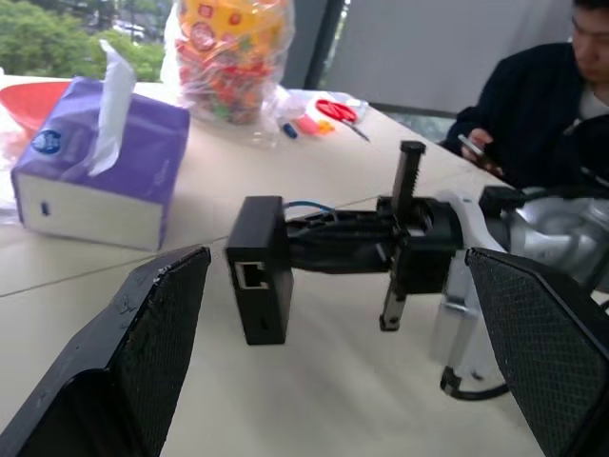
### In three-dimensional space, how far apart are the box at (258,270) and the seated person at (533,106)?
100.3 cm.

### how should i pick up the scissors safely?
by the handles, blades closed

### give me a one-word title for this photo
workbench

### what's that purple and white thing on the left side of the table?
it's a pack of tissues with one sticking out of the top.

### What distance is the spot at pixel (110,339) from the camera at?
6.0 cm.

### How do the box at (258,270) and the spot at pixel (31,260) compare, which is closer to the camera?
The box at (258,270).

### Of the seated person at (533,106) and the spot at pixel (71,343), is the latter farther from the camera?
No.

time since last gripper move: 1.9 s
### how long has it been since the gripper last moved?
it's been 1.9 s since the gripper last moved.

